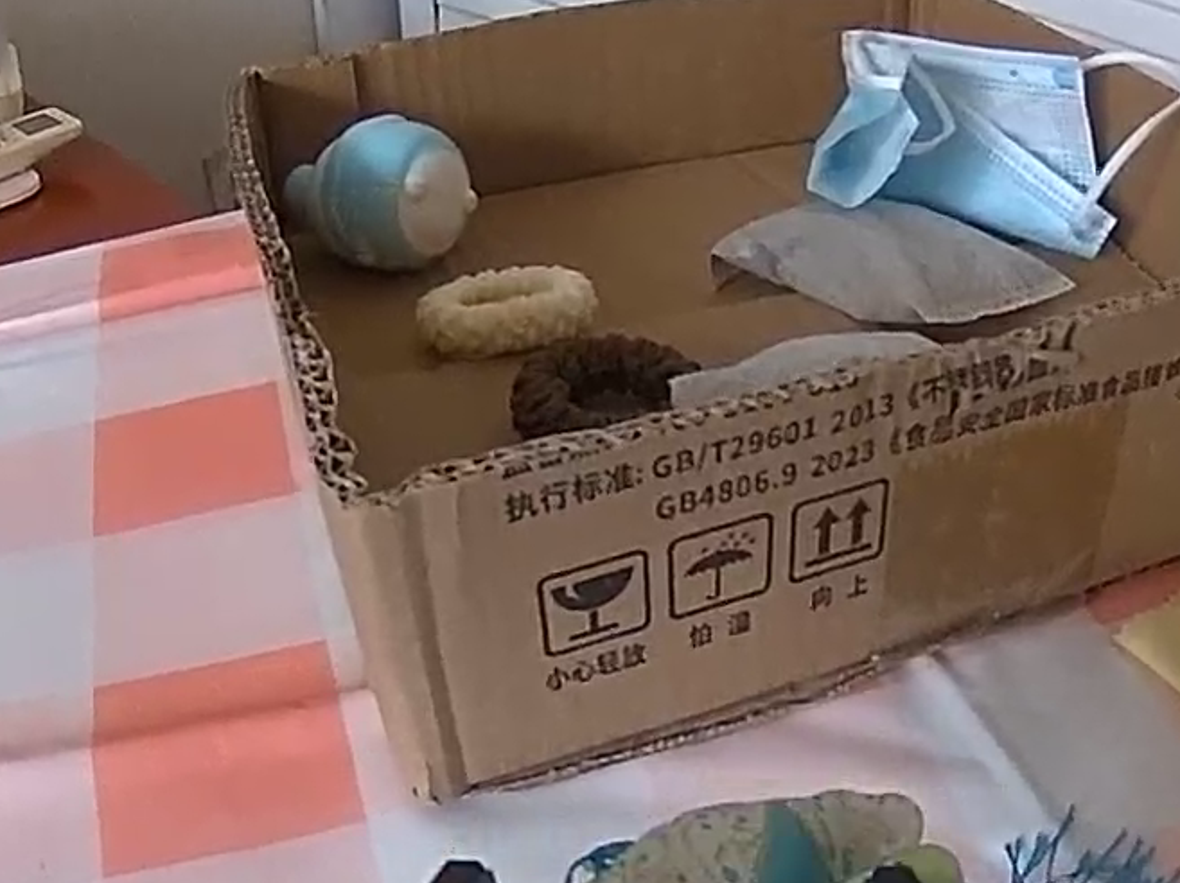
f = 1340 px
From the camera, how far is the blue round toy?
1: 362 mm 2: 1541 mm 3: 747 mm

1

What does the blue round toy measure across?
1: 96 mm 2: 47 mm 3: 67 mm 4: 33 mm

2

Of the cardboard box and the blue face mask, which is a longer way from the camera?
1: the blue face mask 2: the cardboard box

1

